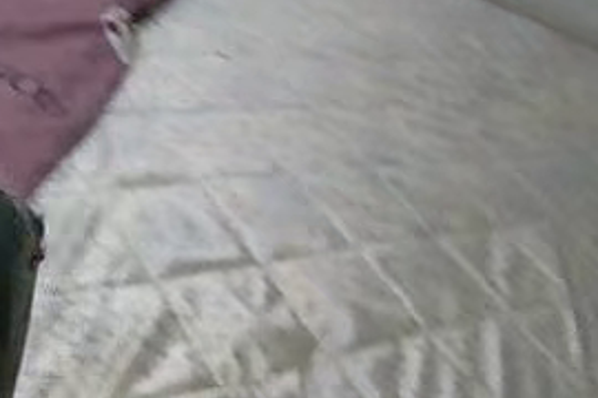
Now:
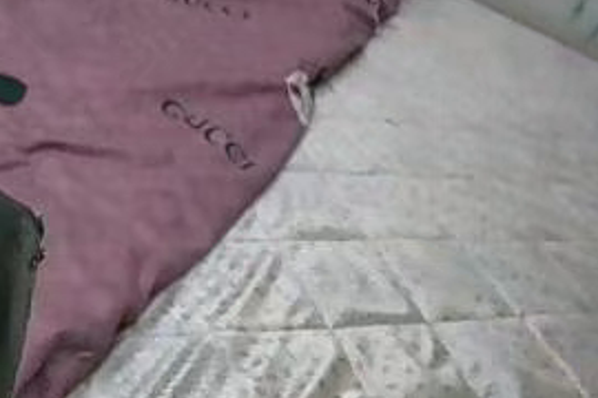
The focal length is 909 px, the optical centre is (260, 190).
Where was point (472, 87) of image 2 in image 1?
[306, 12]
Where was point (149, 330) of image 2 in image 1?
out of view
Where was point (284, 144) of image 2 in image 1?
[102, 87]
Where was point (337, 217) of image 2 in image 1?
[162, 161]
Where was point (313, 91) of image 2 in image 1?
[134, 27]
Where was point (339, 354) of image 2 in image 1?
[165, 308]
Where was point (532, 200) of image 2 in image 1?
[368, 125]
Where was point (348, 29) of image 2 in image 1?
out of view
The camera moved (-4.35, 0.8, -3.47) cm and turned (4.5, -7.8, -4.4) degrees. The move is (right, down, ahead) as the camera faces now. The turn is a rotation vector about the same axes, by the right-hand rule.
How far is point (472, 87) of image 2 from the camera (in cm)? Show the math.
Match in image 1: (306, 12)
Lens distortion: small
Corrected for the turn = (306, 12) rotated by (-4.5, 7.8, 4.4) degrees = (441, 92)
Shift in x = 441 − 472 = -31 px
Pixels from centre = 441 − 260 = 181 px
Depth = (focal length × move right − pixels from centre × move ahead) ÷ shift = (909 × (-4.35) − 181 × (-3.47)) ÷ (-31) = (-3954.15 − (-628.07)) ÷ (-31) = -3326.08 ÷ (-31) = 107.3 cm
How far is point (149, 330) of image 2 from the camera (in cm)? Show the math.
Match in image 1: out of view, so can't triangulate
Depth ≈ 58.2 cm
